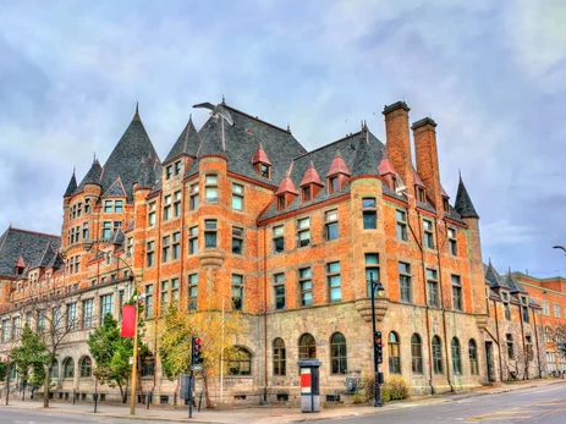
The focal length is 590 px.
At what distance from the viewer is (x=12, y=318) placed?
74.0 meters

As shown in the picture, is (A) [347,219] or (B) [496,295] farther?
(B) [496,295]

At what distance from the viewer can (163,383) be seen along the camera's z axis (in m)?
43.7

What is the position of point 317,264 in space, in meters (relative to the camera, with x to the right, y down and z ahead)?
(2.38, 3.67, 41.31)

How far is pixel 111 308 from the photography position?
180 ft

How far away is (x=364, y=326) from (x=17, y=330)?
5354cm

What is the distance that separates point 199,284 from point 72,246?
3255cm

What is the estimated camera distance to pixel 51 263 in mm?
74382

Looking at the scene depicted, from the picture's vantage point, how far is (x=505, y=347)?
208 feet

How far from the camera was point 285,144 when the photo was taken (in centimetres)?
5442

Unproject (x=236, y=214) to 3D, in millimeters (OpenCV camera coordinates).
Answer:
(-3509, 183, 44464)

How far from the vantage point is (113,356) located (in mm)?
43792

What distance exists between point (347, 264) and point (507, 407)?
14788mm

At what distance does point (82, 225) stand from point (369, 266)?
4365 cm

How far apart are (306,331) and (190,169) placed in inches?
609

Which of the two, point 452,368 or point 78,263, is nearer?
point 452,368

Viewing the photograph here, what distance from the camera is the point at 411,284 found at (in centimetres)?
4054

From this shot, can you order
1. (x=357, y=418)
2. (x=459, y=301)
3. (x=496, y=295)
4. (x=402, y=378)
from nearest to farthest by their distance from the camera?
(x=357, y=418), (x=402, y=378), (x=459, y=301), (x=496, y=295)

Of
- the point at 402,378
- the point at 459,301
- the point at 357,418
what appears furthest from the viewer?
the point at 459,301

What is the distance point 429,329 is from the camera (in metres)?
40.9

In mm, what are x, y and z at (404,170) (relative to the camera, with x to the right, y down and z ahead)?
(8885, -3056, 43774)

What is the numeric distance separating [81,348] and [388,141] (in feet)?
118

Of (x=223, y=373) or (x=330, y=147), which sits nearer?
(x=223, y=373)
